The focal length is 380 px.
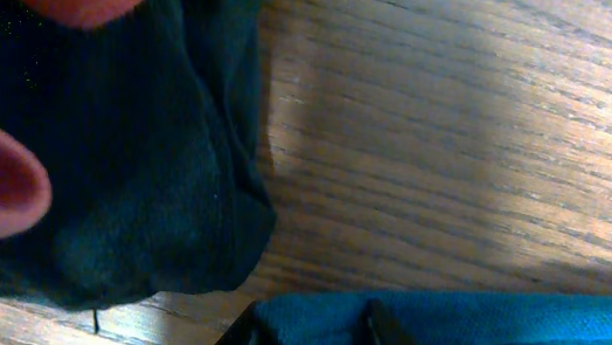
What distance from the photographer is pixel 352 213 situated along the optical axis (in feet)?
0.33

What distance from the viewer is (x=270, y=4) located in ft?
0.35

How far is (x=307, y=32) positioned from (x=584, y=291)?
0.346ft

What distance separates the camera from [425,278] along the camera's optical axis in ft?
0.33

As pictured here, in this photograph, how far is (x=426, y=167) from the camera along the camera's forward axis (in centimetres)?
10.4

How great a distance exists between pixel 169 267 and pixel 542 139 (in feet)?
0.34

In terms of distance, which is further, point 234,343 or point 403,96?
point 403,96

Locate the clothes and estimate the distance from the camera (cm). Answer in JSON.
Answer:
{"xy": [493, 343], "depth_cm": 9.4}

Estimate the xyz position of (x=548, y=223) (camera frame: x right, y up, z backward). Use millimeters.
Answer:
(68, -14, -104)

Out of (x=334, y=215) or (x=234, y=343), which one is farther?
(x=334, y=215)

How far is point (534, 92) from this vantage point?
0.11 meters

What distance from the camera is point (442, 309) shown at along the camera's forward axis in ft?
0.32

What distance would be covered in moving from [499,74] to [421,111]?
0.085ft

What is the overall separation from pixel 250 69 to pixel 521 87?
76 mm

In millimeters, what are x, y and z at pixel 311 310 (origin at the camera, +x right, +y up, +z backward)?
(1, -32, -88)

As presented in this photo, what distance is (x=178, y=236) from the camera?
64 mm

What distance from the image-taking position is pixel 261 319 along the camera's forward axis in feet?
0.28
